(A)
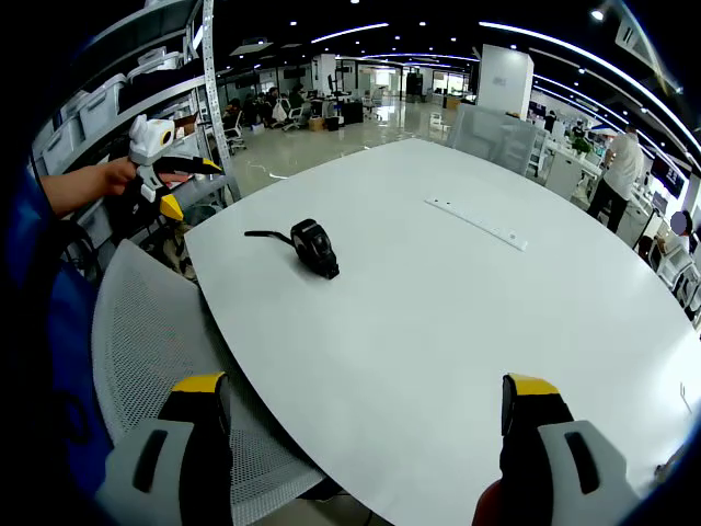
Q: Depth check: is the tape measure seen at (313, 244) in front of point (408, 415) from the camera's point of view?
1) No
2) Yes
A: 1) No
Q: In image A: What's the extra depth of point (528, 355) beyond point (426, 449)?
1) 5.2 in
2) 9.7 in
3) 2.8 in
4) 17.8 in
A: 3) 2.8 in
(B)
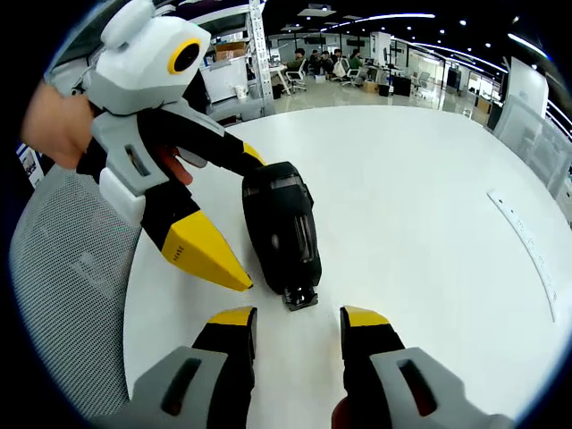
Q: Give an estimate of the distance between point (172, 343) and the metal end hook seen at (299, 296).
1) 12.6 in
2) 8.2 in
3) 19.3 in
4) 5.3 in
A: 4) 5.3 in
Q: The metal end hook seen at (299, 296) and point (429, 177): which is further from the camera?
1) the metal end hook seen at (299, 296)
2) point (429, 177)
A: 2) point (429, 177)
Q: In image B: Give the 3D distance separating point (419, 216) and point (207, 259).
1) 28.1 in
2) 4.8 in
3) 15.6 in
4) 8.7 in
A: 4) 8.7 in
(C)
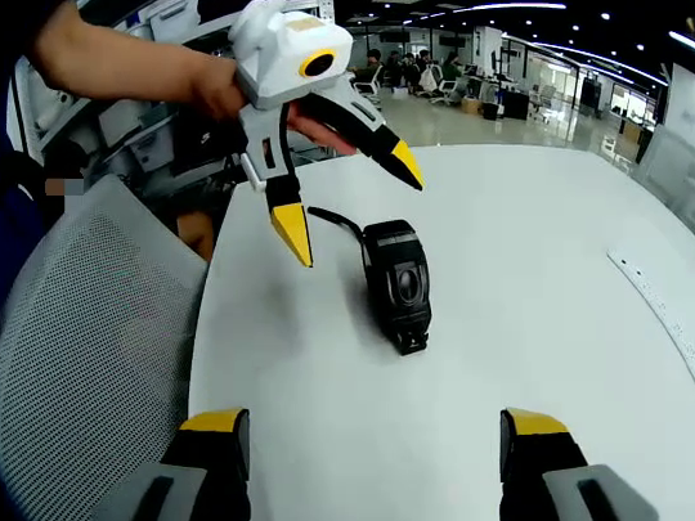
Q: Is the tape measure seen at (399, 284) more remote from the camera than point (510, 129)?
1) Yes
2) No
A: 2) No
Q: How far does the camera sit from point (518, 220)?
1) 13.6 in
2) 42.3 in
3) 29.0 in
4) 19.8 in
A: 1) 13.6 in
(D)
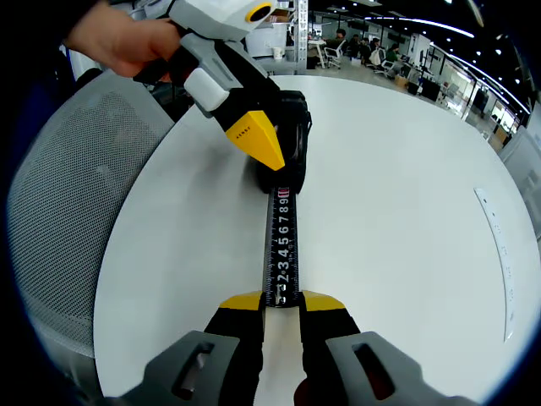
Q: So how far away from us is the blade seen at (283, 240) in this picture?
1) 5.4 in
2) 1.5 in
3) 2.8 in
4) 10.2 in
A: 1) 5.4 in
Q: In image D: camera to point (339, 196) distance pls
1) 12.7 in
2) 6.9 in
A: 2) 6.9 in
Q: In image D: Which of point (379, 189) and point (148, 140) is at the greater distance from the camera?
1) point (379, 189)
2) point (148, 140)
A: 2) point (148, 140)
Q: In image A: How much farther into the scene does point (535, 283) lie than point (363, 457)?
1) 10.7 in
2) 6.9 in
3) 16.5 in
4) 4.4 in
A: 2) 6.9 in
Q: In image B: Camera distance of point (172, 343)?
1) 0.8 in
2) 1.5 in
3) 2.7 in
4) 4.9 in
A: 4) 4.9 in
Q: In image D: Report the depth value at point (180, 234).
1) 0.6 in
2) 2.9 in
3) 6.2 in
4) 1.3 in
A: 3) 6.2 in
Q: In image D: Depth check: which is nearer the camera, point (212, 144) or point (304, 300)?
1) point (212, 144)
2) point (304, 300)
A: 2) point (304, 300)
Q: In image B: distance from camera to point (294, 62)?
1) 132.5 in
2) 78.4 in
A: 1) 132.5 in
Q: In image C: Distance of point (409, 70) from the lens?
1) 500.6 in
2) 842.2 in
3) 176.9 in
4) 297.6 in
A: 3) 176.9 in
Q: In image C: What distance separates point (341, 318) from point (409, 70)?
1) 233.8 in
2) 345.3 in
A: 1) 233.8 in
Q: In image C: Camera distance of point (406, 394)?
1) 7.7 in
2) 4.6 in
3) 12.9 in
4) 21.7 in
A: 1) 7.7 in
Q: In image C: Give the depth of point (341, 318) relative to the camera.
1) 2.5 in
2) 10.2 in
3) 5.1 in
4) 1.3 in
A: 2) 10.2 in
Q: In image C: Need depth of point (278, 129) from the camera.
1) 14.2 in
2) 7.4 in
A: 2) 7.4 in
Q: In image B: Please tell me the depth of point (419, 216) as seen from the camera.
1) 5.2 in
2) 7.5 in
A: 2) 7.5 in
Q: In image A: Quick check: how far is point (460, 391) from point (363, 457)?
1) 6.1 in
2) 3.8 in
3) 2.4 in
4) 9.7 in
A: 1) 6.1 in
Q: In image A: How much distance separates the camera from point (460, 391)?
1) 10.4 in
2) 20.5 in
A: 1) 10.4 in
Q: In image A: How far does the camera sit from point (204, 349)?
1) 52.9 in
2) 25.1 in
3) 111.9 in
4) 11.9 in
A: 4) 11.9 in
